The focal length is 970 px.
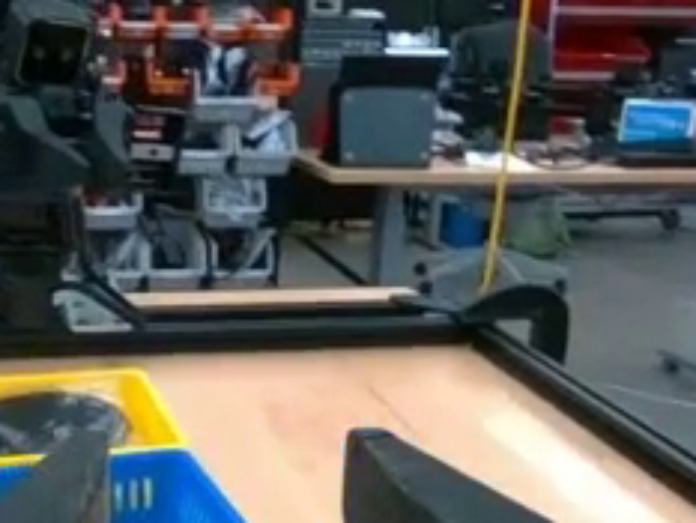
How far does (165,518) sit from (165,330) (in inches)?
13.36

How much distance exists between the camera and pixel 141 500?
43.0cm

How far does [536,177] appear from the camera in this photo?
2.48 meters

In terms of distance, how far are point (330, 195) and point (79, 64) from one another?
2106 millimetres

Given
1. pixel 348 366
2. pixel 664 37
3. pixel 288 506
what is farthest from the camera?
pixel 664 37

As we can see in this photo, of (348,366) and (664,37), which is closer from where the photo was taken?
(348,366)

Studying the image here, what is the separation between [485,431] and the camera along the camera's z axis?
0.66m

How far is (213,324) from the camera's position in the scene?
815mm

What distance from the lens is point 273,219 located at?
2.47 meters

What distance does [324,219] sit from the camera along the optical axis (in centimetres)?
272.8

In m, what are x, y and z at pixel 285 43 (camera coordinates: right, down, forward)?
(-0.165, -0.538, 2.449)

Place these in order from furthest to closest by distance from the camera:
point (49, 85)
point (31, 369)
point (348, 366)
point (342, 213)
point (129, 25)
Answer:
1. point (342, 213)
2. point (129, 25)
3. point (348, 366)
4. point (31, 369)
5. point (49, 85)

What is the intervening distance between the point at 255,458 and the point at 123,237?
173.9 cm

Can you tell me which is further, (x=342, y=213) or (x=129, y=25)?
(x=342, y=213)

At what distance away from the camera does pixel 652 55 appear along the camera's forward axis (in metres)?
5.14

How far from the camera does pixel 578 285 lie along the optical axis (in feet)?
15.23

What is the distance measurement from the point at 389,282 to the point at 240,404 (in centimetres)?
216.6

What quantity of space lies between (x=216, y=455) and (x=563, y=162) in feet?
7.19

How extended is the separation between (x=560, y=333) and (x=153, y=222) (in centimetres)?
161.9

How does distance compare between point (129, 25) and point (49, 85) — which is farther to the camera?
point (129, 25)

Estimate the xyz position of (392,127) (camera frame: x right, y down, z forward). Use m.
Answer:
(0.093, -0.322, 2.439)

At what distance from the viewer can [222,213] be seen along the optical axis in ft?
7.75

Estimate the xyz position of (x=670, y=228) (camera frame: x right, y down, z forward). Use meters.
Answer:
(1.682, -0.168, 5.756)
